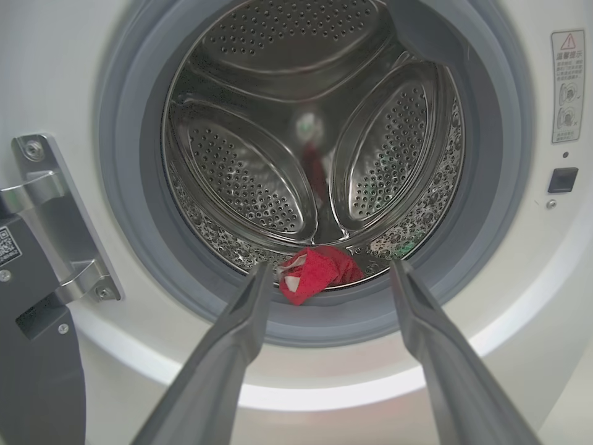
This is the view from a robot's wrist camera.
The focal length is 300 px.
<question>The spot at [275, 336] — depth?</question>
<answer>Looks like 27.4 cm.</answer>
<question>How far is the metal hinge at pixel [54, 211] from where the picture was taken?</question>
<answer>That's 21.8 cm.</answer>
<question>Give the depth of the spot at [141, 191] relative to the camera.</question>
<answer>22.3 cm from the camera.</answer>
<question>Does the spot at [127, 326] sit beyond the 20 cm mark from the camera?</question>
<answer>Yes</answer>
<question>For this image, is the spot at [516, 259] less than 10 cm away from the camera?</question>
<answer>No</answer>
